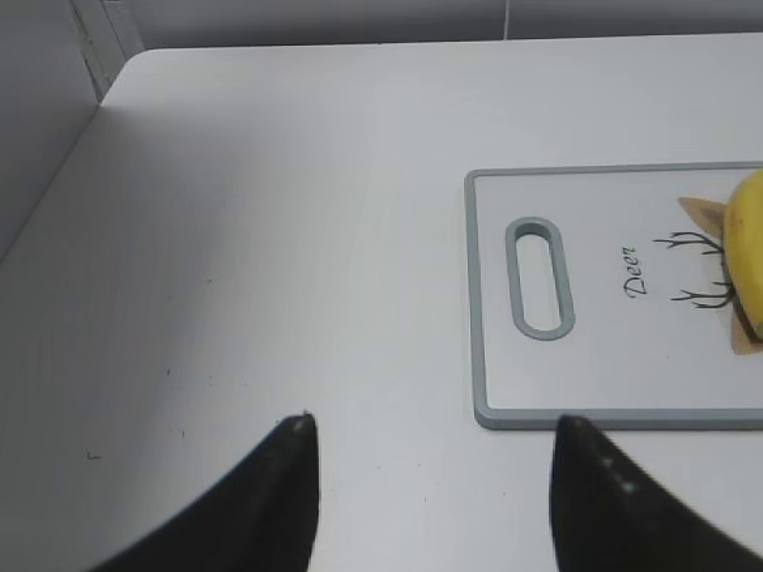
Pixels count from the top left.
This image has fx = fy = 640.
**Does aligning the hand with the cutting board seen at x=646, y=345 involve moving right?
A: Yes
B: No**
A

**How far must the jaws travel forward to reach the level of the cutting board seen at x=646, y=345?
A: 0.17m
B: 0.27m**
B

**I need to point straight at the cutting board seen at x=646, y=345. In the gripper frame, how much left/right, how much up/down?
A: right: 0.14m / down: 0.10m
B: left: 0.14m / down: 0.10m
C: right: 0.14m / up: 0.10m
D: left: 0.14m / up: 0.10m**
A

